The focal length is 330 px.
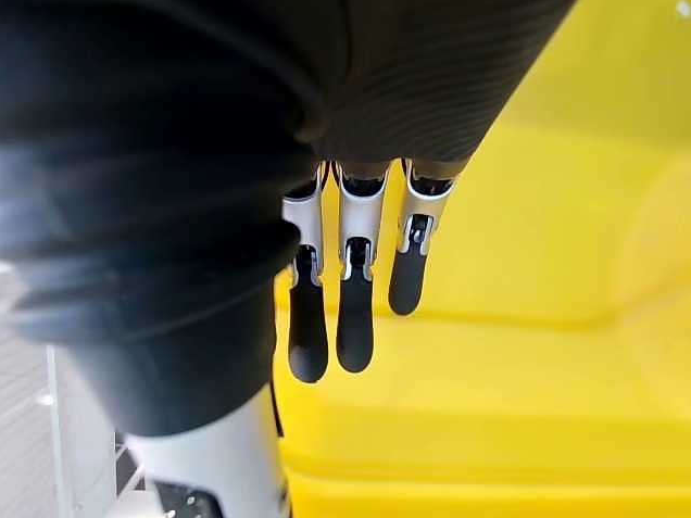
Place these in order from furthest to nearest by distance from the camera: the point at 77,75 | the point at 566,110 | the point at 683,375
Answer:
1. the point at 683,375
2. the point at 566,110
3. the point at 77,75

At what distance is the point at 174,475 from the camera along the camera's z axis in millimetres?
62

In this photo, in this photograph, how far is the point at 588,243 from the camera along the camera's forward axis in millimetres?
138

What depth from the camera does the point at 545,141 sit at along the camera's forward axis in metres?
0.119

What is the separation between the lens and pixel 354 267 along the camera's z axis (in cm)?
13.1

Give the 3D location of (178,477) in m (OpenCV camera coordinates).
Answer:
(-0.033, 0.043, 0.062)

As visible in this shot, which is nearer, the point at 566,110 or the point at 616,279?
the point at 566,110

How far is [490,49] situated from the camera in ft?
0.179

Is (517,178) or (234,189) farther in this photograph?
(517,178)

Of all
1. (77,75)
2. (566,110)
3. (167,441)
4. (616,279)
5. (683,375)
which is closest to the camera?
(77,75)

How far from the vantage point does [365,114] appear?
67 millimetres

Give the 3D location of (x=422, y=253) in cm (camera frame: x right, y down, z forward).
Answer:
(3.0, -0.2, 13.0)

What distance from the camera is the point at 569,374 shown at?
0.204 metres

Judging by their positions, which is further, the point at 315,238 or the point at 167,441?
the point at 315,238

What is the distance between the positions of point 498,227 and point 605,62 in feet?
0.194

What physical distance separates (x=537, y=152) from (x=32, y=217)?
0.452 feet

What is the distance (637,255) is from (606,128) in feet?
0.192

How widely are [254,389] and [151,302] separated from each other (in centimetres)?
2.7

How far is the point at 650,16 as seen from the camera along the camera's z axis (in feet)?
0.323

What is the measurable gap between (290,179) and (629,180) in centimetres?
13.5

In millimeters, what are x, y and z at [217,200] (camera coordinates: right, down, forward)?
(-19, -9, 48)

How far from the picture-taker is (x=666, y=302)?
190mm

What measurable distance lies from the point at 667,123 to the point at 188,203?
155 mm
